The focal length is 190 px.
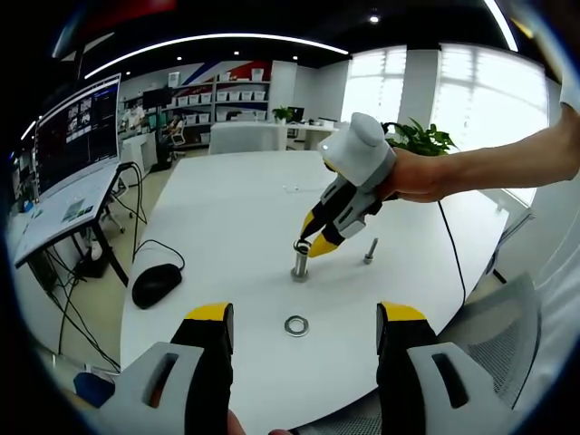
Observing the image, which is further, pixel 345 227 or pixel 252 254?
pixel 252 254

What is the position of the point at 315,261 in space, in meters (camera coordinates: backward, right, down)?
(-0.381, 0.029, 0.081)

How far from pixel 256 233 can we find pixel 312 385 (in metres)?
0.337

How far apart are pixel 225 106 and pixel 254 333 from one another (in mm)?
4841

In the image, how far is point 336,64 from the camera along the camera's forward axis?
3515 millimetres

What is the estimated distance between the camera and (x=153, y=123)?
226.9 cm

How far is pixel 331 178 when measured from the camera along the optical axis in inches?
31.53

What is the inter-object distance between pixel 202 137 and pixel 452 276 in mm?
4935

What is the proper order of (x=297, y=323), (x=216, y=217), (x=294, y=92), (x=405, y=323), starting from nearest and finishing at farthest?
1. (x=405, y=323)
2. (x=297, y=323)
3. (x=216, y=217)
4. (x=294, y=92)

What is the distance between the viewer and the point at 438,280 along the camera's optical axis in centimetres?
34.8

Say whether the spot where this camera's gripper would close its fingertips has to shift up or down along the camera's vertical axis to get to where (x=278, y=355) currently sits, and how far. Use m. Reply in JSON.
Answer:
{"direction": "down", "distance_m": 0.124}

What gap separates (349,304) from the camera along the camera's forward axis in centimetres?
29.7

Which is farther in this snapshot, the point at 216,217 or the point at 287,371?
the point at 216,217

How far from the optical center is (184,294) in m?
0.269

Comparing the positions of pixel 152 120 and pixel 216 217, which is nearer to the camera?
pixel 216 217

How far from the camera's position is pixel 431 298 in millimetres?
305

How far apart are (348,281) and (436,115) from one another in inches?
113.96

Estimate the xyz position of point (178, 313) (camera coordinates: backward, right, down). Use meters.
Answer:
(-0.236, -0.199, 0.148)

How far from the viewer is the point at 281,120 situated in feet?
9.517

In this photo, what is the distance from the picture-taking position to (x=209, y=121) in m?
3.740

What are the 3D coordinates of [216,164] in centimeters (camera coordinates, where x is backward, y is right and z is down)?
(-84.8, -42.0, -28.0)

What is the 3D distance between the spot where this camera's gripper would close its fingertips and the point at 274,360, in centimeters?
16.2

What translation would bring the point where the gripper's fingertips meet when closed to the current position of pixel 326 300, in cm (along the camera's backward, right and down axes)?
(-18.7, 3.9, 7.5)

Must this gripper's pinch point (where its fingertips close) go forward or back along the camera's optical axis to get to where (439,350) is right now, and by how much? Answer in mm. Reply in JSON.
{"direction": "back", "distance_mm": 68}

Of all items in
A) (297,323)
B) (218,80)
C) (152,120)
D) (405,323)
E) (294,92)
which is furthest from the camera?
(294,92)

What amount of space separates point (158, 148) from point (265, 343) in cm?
406.0

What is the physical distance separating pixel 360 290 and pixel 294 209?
0.300 m
